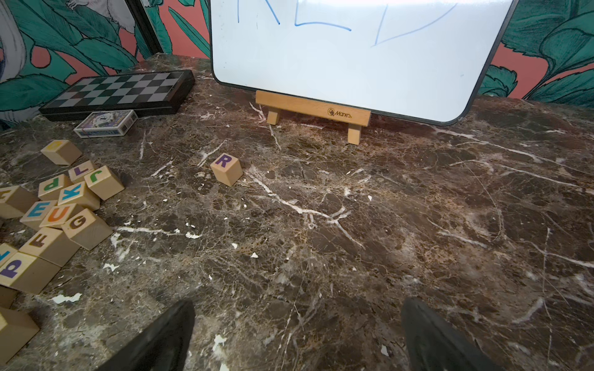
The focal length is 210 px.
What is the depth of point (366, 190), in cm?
28.8
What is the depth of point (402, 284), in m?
0.212
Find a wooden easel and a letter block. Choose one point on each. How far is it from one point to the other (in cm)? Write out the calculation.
Wooden easel: pixel (279, 102), depth ~ 35.0 cm
Letter block: pixel (225, 166), depth ~ 29.2 cm
Gap across the image ~ 12.9 cm
Depth gap = 35.0 - 29.2 = 5.8 cm
Total distance = sqrt(gap across the image**2 + depth gap**2) = sqrt(12.9**2 + 5.8**2) = 14.1 cm
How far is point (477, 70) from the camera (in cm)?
25.1
